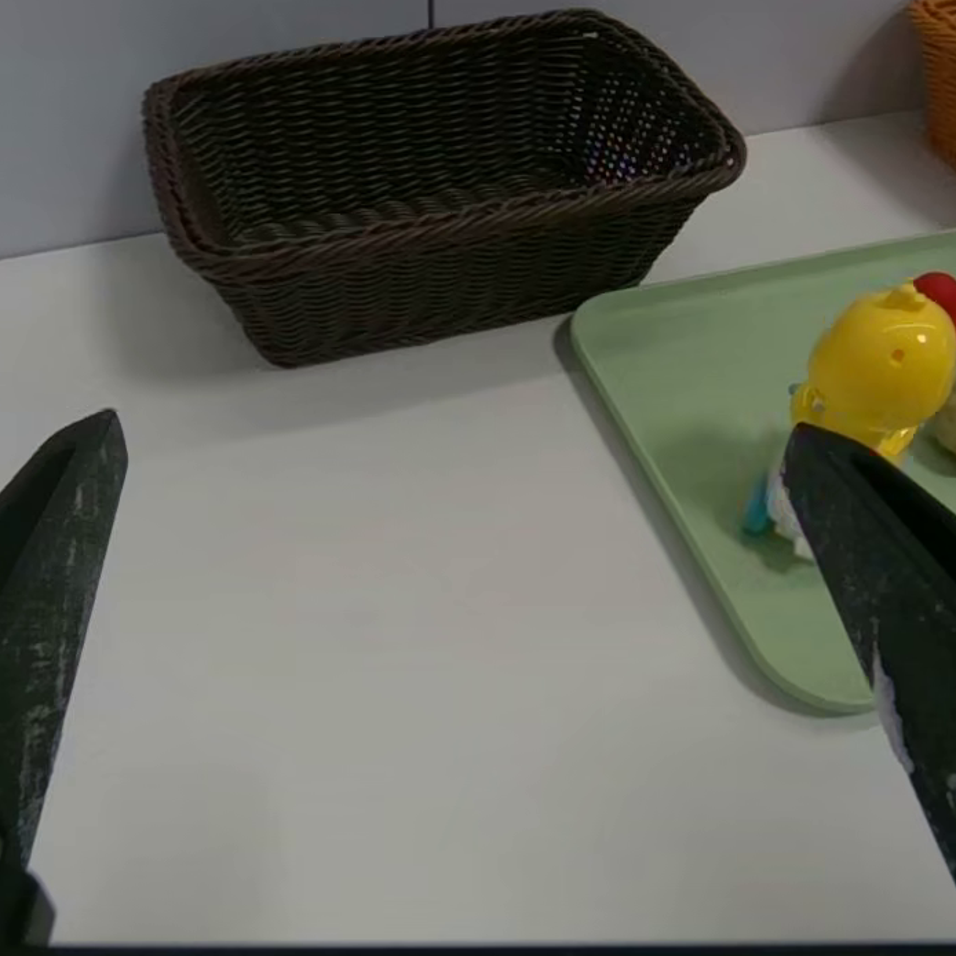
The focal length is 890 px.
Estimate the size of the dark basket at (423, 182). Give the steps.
Real size: about 29.3 cm
Edges: (166, 231), (732, 126)
Size in the image = sqrt((732 - 166)^2 + (231 - 126)^2) = 576 px
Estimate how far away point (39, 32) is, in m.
0.496
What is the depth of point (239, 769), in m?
0.344
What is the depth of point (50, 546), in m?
0.095
